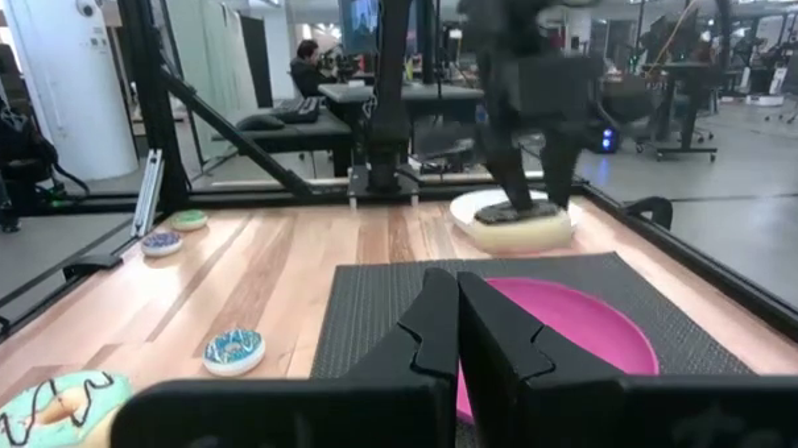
Prompt: Of right or left, which half of the picture contains the pink plate at (573, 311)?
Response: Right.

Prompt: If I push the pink plate at (573, 311) from its left side, will it move away from the centre or toward the centre of the photo?
Response: Away from the centre.

